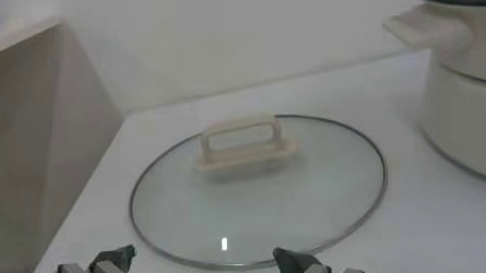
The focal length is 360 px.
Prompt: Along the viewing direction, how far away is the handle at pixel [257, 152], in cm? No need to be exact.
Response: ~38 centimetres.

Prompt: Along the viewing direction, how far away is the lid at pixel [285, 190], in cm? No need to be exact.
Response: ~37 centimetres.

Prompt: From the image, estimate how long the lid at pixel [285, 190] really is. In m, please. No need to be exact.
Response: ~0.27 metres.

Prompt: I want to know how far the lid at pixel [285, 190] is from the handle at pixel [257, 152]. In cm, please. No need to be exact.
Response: ~5 centimetres.

